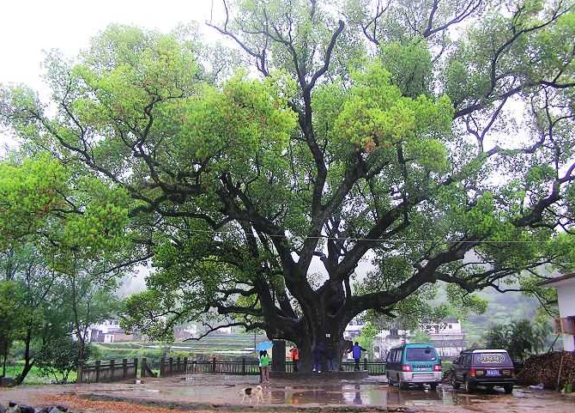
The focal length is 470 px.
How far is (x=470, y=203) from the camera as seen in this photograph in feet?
59.1

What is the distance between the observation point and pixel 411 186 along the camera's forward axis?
18.3 m

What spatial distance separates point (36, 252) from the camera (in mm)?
23054

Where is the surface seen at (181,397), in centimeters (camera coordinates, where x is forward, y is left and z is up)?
(1349, 305, -552)

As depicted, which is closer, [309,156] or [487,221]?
[487,221]

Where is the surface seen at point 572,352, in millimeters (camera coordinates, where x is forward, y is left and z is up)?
(15229, -9313, -4761)

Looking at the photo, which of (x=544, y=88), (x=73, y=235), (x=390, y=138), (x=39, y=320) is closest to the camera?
(x=73, y=235)

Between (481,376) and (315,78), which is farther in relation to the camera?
(315,78)

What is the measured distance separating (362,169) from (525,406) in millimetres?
9930

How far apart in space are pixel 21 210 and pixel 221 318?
16783mm

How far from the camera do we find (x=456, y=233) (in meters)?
18.5

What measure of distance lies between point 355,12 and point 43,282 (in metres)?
19.9

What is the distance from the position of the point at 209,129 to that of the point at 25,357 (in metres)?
17.1

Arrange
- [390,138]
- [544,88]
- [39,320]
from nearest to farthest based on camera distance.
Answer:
1. [390,138]
2. [544,88]
3. [39,320]

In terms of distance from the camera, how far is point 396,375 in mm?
17181

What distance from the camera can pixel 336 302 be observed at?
22.4 meters

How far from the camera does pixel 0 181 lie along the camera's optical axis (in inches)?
497

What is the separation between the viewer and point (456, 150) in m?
19.1

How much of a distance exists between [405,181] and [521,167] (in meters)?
4.75

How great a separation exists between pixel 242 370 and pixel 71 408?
16558 millimetres

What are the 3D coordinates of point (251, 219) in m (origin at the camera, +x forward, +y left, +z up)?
(18.80, 1.46, -0.52)

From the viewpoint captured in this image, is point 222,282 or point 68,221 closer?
point 68,221

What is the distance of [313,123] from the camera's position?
67.9ft
